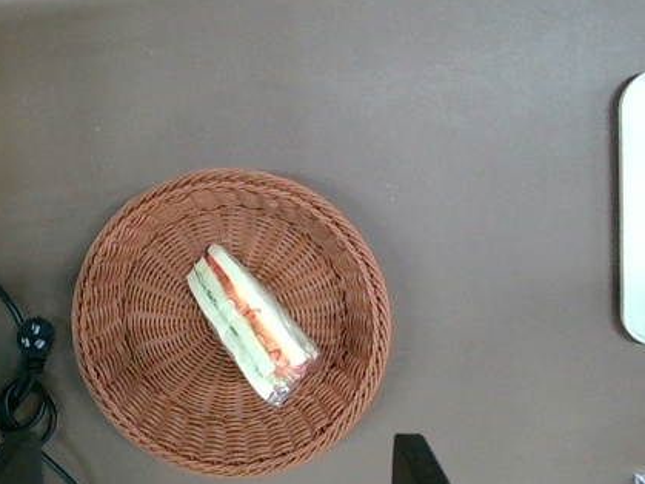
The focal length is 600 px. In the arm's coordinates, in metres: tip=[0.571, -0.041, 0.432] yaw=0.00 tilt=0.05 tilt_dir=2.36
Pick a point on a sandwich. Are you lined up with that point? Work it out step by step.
Sandwich: at (251, 326)
Spot straight below the gripper: (267, 248)
Offset right in the picture ≈ -0.011 m
Offset up in the picture ≈ -0.055 m
Picture right, in the arm's axes = (cos(yaw), sin(yaw)) = (cos(0.00), sin(0.00)) = (1.000, 0.000)
Picture up, in the arm's axes = (-sin(yaw), cos(yaw)) = (0.000, 1.000)
Move = offset right × picture right + offset up × picture up = -0.011 × (1.000, 0.000) + (-0.055) × (0.000, 1.000) = (-0.011, -0.055) m
Target = tip + move = (0.571, -0.041) + (-0.011, -0.055) = (0.560, -0.096) m
Length of the move = √((-0.011)² + (-0.055)²) = 0.056 m
Lined up (within 0.02 m)? 0.056 ≥ 0.02, so no
